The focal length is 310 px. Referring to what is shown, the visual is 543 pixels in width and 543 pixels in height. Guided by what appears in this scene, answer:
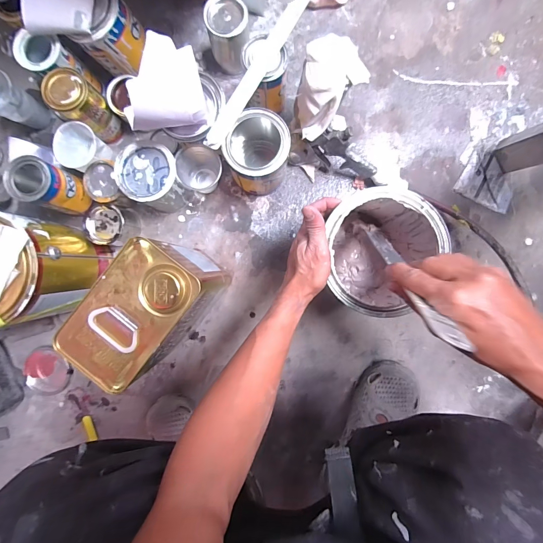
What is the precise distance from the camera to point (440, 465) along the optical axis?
24.4cm

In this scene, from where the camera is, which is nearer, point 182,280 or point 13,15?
point 182,280

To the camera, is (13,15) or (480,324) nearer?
(480,324)

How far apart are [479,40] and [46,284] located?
0.889m

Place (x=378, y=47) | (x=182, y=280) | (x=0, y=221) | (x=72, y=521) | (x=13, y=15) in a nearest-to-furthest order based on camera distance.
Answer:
(x=72, y=521), (x=182, y=280), (x=0, y=221), (x=13, y=15), (x=378, y=47)

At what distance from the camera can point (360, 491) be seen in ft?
1.005

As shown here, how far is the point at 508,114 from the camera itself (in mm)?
594

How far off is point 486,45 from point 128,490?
90.3 cm

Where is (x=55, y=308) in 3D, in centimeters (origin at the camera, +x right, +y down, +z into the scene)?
(-34.2, 5.6, 48.3)

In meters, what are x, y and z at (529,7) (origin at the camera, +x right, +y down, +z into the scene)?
(0.514, -0.528, 0.591)

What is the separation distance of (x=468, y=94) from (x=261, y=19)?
440 millimetres

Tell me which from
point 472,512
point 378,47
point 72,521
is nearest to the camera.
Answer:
point 472,512

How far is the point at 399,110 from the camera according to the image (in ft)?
1.933

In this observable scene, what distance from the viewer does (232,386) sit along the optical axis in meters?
0.322

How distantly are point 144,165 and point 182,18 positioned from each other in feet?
1.152

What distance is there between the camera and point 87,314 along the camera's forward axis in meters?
0.363

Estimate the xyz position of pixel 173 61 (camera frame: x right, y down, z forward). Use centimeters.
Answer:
(-12.8, -27.3, 38.2)

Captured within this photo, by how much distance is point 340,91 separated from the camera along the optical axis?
1.450ft

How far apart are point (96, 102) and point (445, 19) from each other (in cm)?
68.6

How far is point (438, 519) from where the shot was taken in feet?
0.742

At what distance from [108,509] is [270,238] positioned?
0.454m

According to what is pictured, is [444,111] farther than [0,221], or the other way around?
[444,111]

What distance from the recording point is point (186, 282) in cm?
36.0
